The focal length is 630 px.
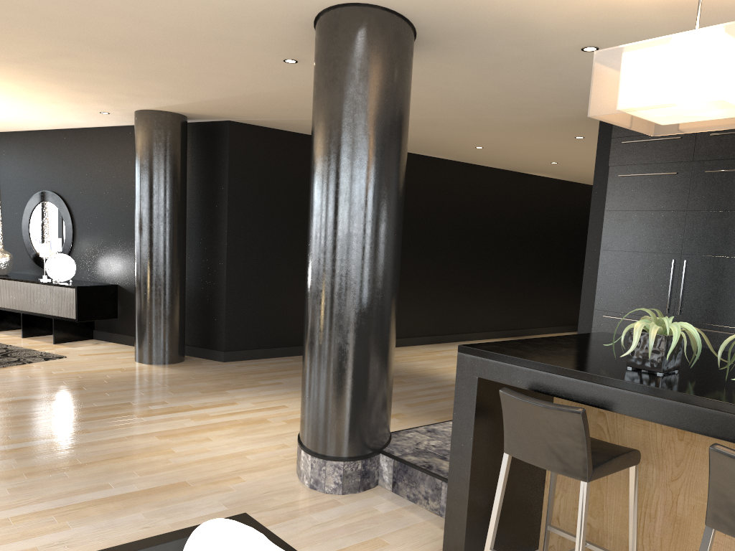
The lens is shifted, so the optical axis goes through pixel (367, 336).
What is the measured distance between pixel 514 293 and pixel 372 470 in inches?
292

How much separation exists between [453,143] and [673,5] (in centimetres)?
470

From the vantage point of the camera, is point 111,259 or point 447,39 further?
point 111,259

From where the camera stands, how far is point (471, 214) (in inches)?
384

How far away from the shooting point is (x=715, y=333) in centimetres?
488

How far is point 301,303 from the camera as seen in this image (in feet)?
26.3

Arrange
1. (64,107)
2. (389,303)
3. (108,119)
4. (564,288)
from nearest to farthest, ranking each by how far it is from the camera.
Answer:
(389,303) < (64,107) < (108,119) < (564,288)

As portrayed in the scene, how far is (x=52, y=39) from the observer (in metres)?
4.31

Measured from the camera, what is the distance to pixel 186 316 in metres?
7.64

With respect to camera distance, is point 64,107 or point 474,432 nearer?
point 474,432

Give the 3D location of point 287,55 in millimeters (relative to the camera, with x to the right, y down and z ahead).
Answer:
(-555, -1948, 4396)

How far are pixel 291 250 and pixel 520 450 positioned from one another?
5.72 meters

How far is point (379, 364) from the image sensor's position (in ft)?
12.4

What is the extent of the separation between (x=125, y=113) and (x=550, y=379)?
625cm

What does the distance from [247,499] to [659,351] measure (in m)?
2.35

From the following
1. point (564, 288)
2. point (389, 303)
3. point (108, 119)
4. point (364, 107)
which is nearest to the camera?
point (364, 107)

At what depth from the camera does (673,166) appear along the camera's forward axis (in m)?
5.08

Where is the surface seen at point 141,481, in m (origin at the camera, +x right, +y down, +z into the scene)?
(-1.35, 0.87, 3.79)

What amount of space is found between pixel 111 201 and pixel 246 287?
2219 mm

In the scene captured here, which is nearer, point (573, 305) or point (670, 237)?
point (670, 237)

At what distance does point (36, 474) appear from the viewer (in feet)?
12.5

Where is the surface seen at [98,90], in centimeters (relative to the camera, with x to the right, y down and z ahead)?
(-249, -228, 587)

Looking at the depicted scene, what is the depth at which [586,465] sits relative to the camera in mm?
2269
